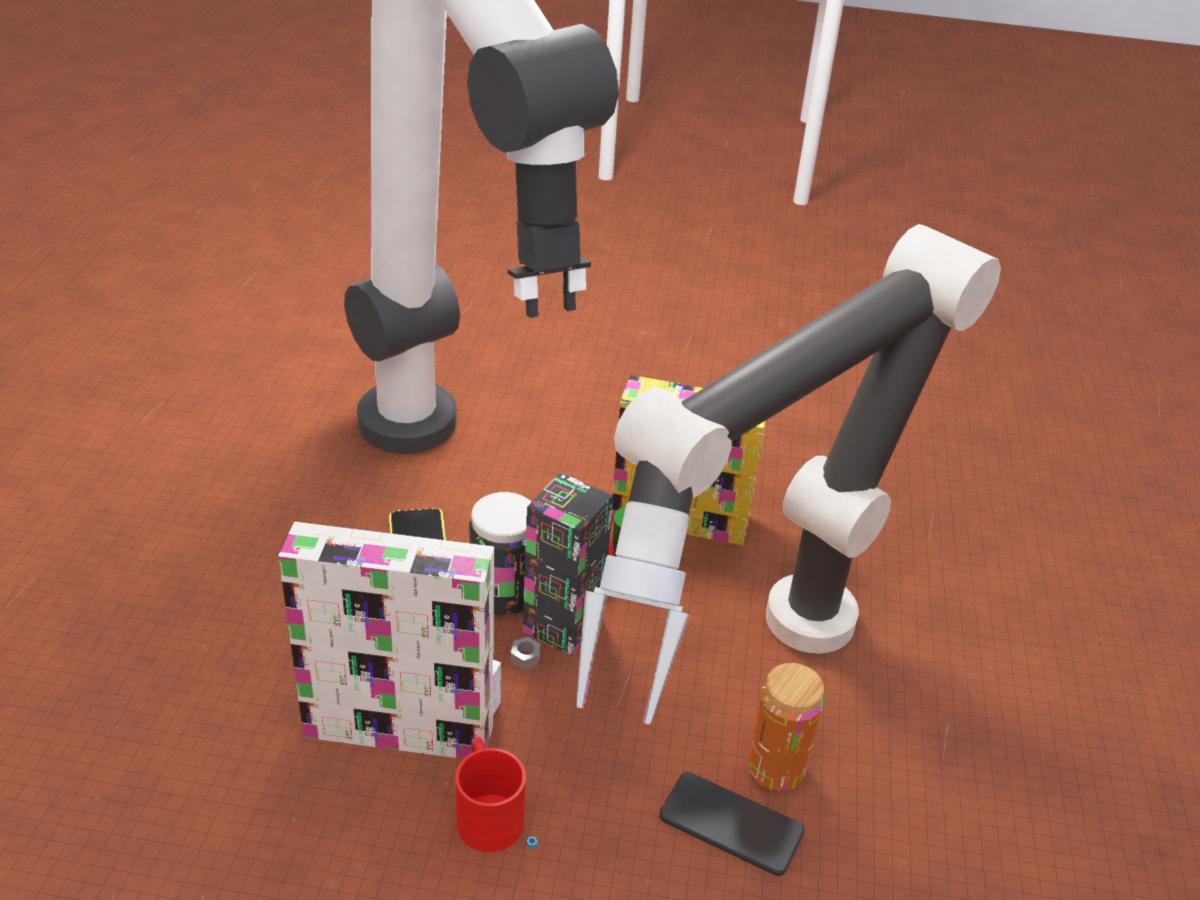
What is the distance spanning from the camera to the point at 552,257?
136.5cm

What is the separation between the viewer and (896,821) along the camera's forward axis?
1.350 meters

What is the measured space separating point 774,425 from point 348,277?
76.9 centimetres

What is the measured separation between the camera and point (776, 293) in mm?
2172

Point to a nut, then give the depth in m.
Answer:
[528,647], 1.502 m

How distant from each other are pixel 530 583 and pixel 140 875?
1.665 ft

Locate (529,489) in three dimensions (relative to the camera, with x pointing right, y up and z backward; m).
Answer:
(-0.096, -0.054, -1.735)

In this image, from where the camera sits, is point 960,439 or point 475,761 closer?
point 475,761

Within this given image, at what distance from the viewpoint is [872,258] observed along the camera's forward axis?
2.285m

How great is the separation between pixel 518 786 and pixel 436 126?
0.761m

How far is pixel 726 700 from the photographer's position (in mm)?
1465

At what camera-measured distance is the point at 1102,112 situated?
9.384ft

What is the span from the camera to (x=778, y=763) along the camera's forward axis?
1.336m

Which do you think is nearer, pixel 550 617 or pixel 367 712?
pixel 367 712

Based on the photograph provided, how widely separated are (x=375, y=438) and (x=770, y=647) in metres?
0.625

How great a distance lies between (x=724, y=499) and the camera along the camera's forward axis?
5.350 feet

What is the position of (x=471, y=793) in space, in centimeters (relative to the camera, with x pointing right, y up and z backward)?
(-13.4, -35.9, -132.6)

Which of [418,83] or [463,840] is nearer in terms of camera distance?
[463,840]
